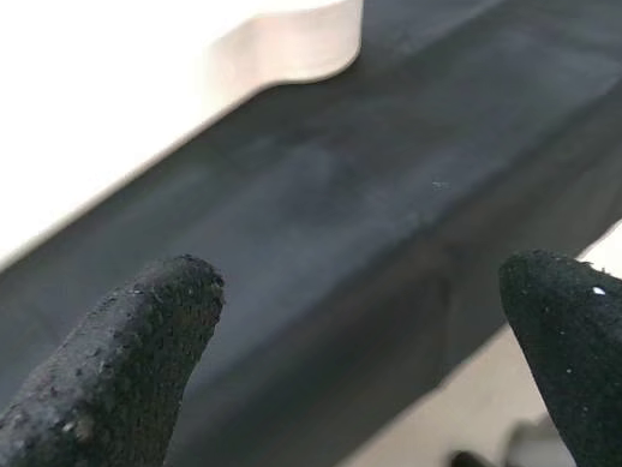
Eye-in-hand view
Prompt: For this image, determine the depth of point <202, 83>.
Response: The camera is 21.5 centimetres from point <202, 83>.

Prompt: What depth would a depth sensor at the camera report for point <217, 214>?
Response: 20.9 centimetres, roughly.

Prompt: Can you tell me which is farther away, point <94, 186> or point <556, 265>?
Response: It would be point <94, 186>.

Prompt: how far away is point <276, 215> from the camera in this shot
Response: About 20.6 centimetres.

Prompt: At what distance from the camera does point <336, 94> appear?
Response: It's 24.6 centimetres away.

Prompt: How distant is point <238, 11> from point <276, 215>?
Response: 9.1 centimetres

